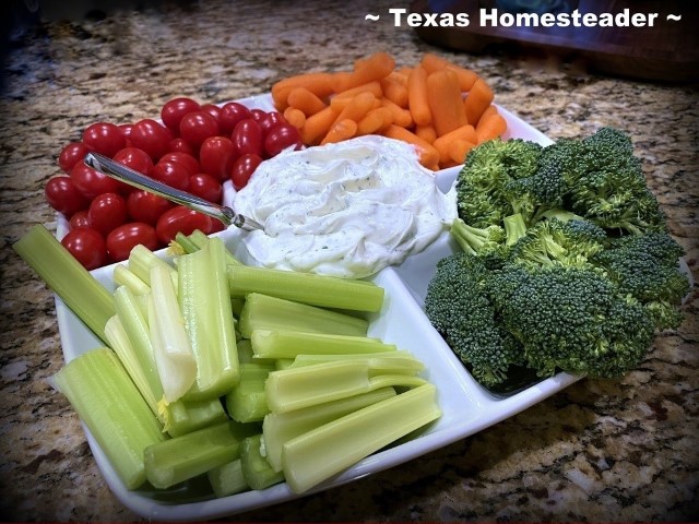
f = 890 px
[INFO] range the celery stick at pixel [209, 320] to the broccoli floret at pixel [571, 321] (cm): 18.6
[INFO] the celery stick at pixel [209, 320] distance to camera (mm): 457
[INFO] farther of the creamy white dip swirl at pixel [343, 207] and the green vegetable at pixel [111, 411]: creamy white dip swirl
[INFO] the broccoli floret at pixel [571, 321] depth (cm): 45.4
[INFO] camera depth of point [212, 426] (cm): 43.7
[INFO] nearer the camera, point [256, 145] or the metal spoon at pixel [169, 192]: metal spoon at pixel [169, 192]
